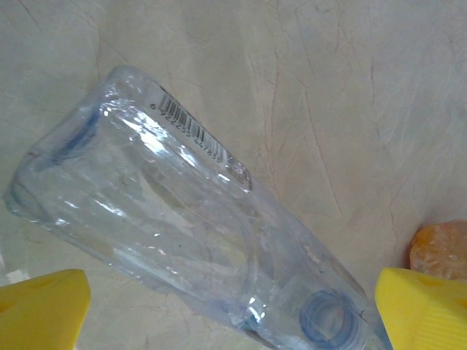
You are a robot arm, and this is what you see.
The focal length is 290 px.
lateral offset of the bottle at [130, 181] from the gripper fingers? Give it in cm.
Left: 3.8 centimetres.

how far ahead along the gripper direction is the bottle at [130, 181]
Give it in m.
0.027 metres.

